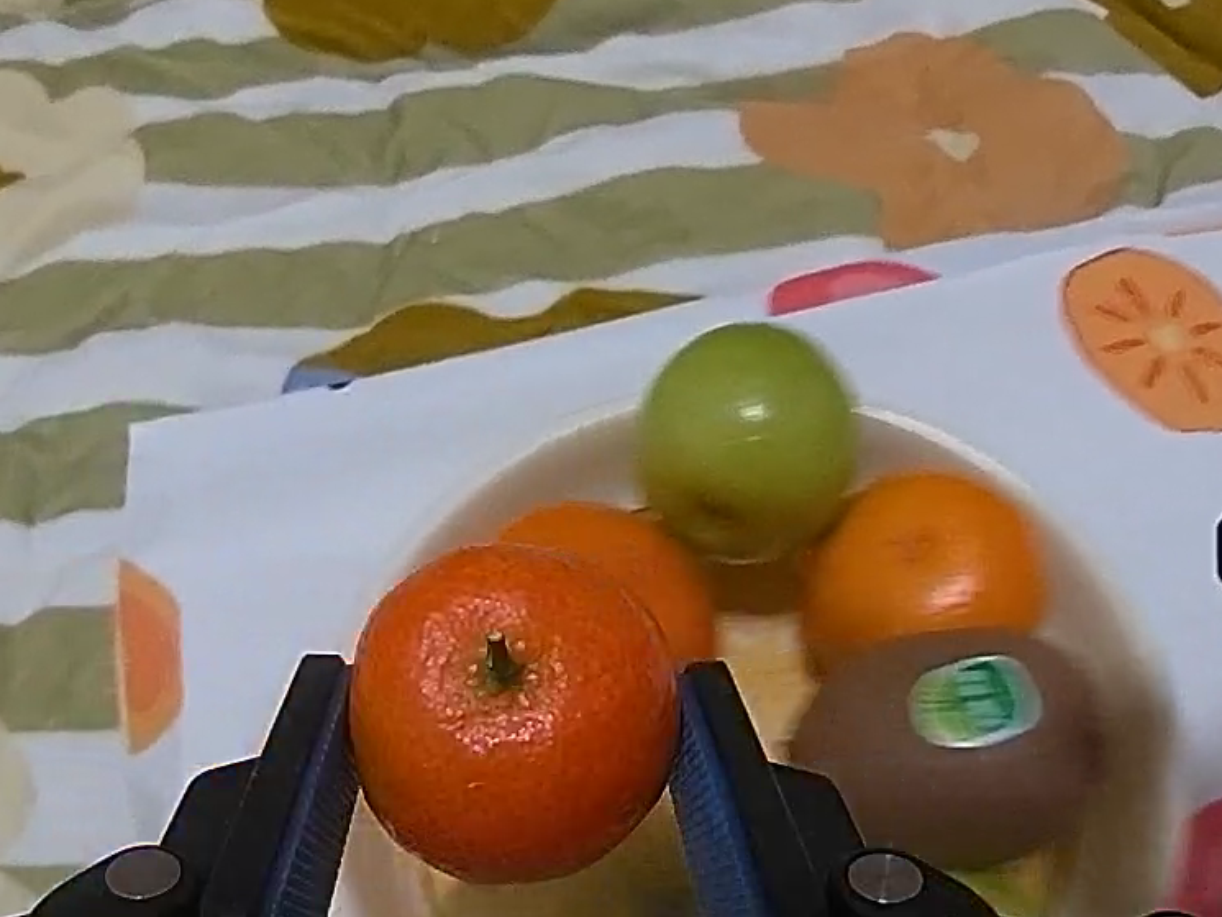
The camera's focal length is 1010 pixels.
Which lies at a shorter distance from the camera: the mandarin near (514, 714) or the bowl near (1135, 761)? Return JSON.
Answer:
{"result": "mandarin"}
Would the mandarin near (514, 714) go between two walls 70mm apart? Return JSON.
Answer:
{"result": true}
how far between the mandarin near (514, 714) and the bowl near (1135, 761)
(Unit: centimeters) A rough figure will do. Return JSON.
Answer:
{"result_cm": 18}
